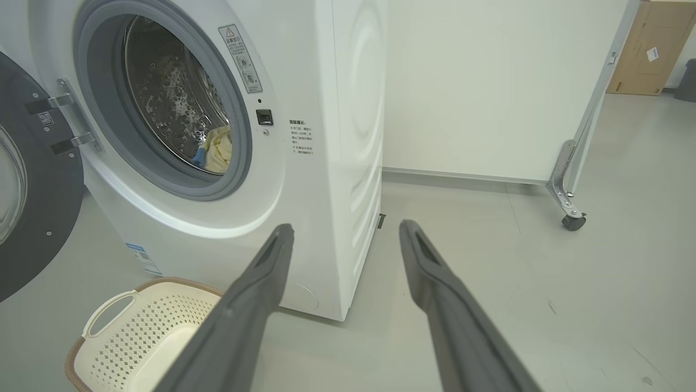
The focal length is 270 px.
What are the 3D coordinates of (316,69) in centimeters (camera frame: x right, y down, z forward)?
(-3.5, -14.1, 30.4)

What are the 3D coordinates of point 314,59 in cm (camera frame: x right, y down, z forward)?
(-3.6, -14.9, 29.9)

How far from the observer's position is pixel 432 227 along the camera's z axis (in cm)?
89.1

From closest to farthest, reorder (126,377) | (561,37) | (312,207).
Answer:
(312,207), (126,377), (561,37)

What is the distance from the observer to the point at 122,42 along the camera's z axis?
0.45 metres

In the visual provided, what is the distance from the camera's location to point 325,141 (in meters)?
0.35

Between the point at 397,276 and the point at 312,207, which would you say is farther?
the point at 397,276

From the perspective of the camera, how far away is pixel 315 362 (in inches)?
21.62

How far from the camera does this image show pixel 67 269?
81.2cm

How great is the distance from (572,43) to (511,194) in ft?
1.71

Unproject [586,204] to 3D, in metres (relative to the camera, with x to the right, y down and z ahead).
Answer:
(0.873, 0.039, 0.960)

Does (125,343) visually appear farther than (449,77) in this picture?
No

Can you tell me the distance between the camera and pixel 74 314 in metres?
0.67

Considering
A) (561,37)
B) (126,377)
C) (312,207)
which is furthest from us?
(561,37)

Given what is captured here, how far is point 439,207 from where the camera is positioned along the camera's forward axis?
98.3cm

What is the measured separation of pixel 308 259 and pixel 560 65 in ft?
3.00

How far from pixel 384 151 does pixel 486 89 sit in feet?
1.30

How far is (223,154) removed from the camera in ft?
1.95

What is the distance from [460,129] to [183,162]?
0.85 metres

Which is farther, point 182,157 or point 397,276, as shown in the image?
point 397,276

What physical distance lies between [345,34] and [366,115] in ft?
0.61

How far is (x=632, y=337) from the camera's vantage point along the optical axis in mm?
555

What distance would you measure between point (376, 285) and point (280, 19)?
613 mm
